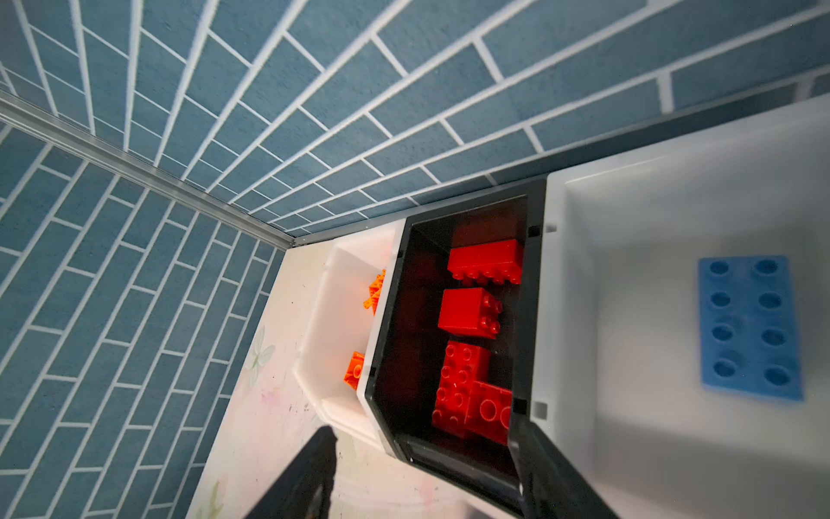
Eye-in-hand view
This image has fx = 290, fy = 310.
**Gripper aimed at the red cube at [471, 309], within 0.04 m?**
no

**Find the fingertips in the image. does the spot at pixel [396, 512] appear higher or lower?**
lower

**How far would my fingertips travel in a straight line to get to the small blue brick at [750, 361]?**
0.161 m

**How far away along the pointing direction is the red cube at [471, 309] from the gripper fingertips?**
0.134 m

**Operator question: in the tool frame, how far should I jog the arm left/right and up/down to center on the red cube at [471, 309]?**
0.040 m to the right, then 0.043 m down

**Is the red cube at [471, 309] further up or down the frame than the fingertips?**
up

